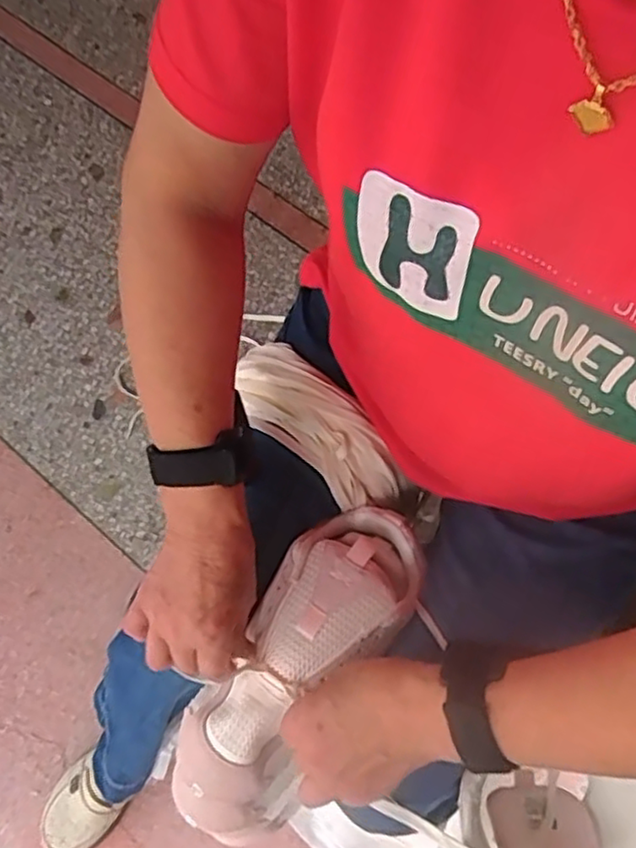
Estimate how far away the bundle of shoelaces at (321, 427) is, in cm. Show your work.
Edges: (242, 357), (398, 501)
True size: about 16.3 cm
Size in pixels = sqrt((398 - 242)^2 + (501 - 357)^2) = 212 px
Focal length: about 670 px
Distance = focal length * true size / size in pixels = 670 * 16.3 / 212 = 51.5 cm
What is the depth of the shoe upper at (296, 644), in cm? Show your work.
Edges: (391, 512), (199, 829)
True size: about 26.8 cm
Size in pixels = sqrt((391 - 199)^2 + (829 - 512)^2) = 371 px
Distance = focal length * true size / size in pixels = 670 * 26.8 / 371 = 48.4 cm
